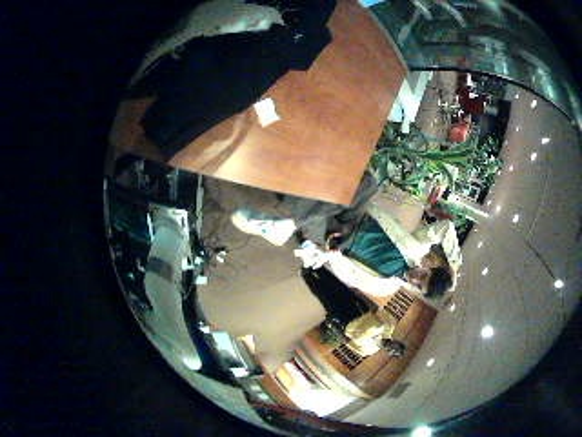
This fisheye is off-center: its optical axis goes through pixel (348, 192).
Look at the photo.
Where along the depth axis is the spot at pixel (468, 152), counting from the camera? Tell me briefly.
The depth of the spot at pixel (468, 152) is 42.7 centimeters.

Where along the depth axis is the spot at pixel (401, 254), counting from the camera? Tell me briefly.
The depth of the spot at pixel (401, 254) is 73.5 centimeters.

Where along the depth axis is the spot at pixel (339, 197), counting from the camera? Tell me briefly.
The depth of the spot at pixel (339, 197) is 44.4 centimeters.

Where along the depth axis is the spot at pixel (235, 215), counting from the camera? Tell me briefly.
The depth of the spot at pixel (235, 215) is 49.9 centimeters.

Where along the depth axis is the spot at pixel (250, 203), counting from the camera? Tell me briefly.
The depth of the spot at pixel (250, 203) is 90.3 centimeters.

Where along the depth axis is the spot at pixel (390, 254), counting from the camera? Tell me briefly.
The depth of the spot at pixel (390, 254) is 74.4 centimeters.

